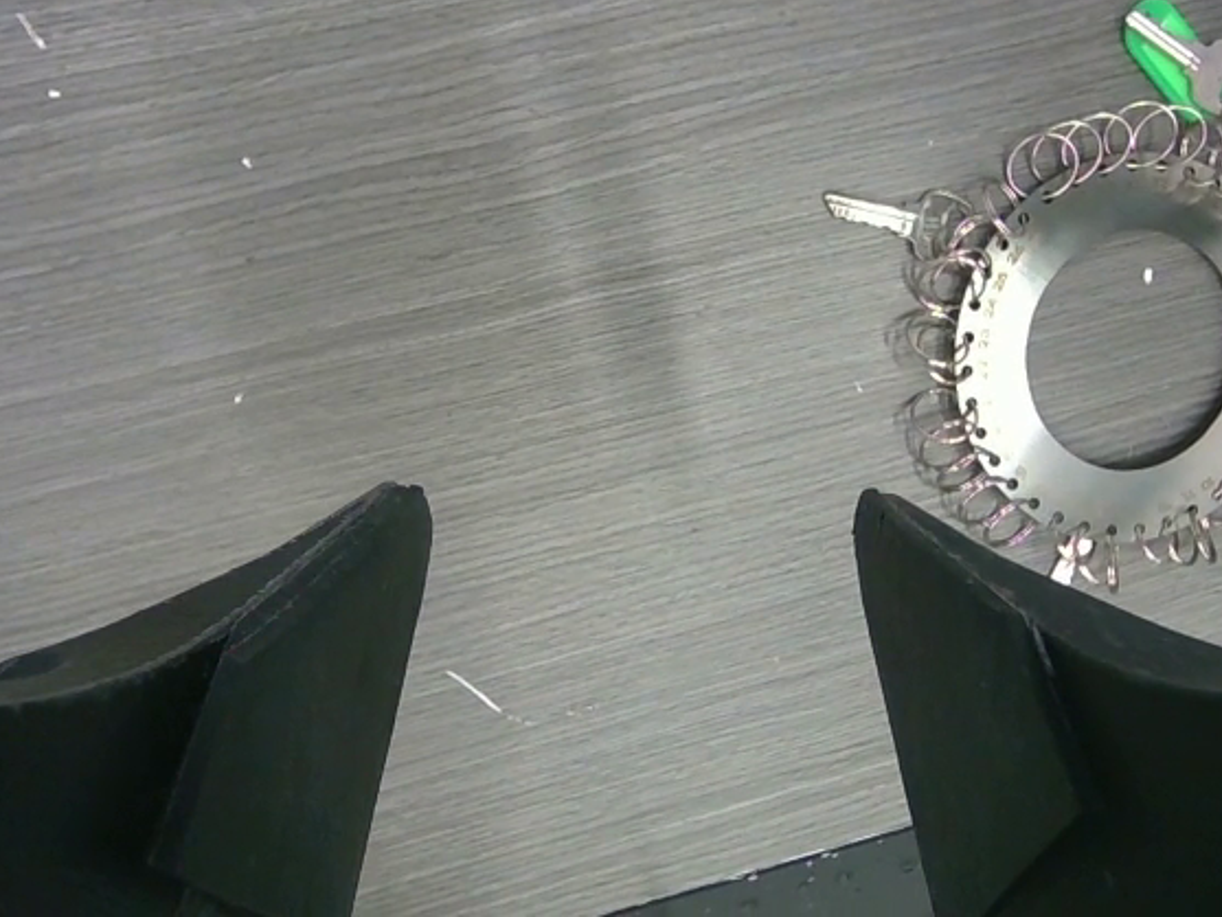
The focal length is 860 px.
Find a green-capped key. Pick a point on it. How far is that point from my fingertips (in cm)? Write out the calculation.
Where the fingertips would meet: at (640, 501), depth ≈ 14.9 cm
Green-capped key: at (1201, 77), depth ≈ 29.4 cm
Forward = object depth - fingertip depth = 29.4 - 14.9 = 14.5 cm
Right of the fingertips ≈ 19.0 cm
Down from the fingertips ≈ -12.8 cm
Straight-line distance = sqrt(forward^2 + right^2 + down^2) = sqrt(14.5^2 + 19.0^2 + (-12.8)^2) = 27.1 cm
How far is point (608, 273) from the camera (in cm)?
27.8
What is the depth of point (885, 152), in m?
0.285
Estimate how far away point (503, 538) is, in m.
0.287
